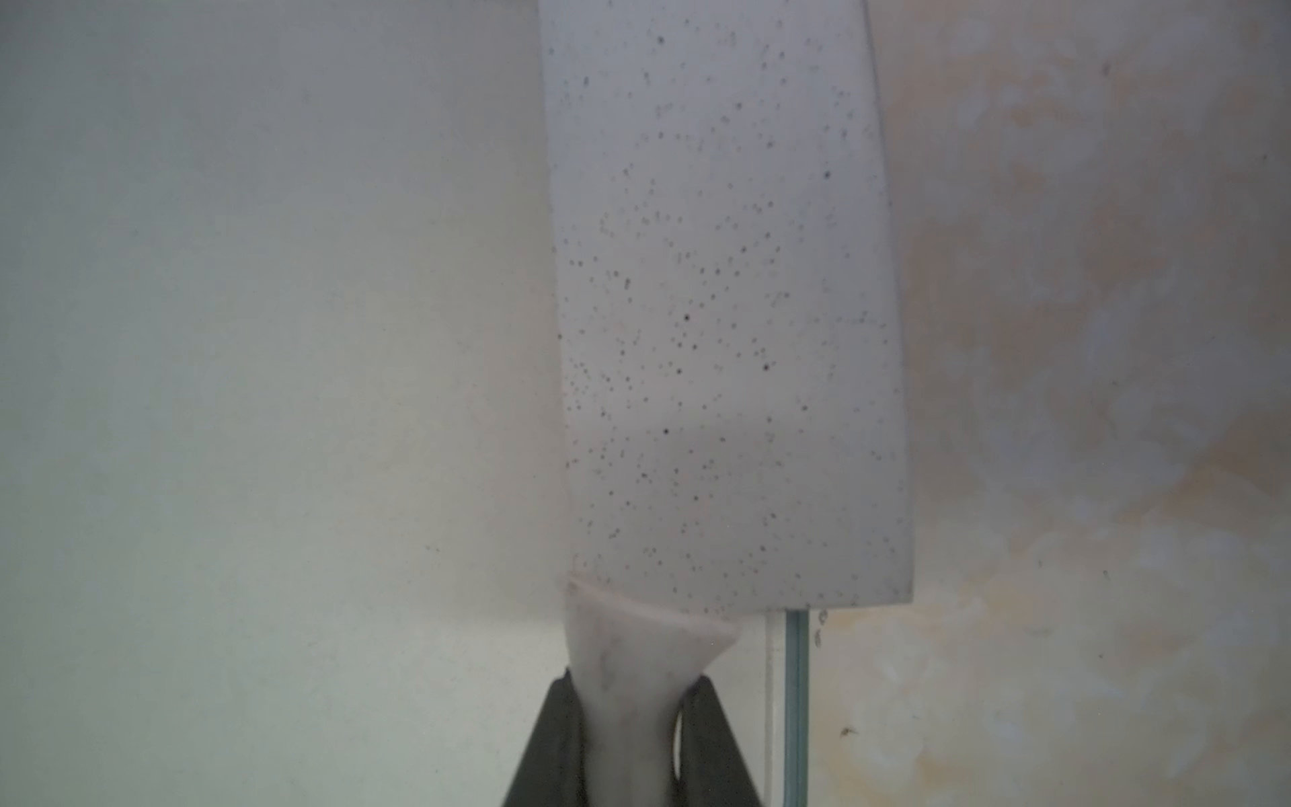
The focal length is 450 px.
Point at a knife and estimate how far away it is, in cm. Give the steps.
Position in the image: (727, 315)
Edges: (563, 405), (903, 390)
Apparent size = √((903 − 563)² + (405 − 390)²) = 340 px
True size ≈ 7.2 cm
Distance = focal length × true size / apparent size = 450 × 7.2 / 340 = 9.5 cm
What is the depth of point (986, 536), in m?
0.145
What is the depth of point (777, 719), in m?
0.141
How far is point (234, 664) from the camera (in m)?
0.141
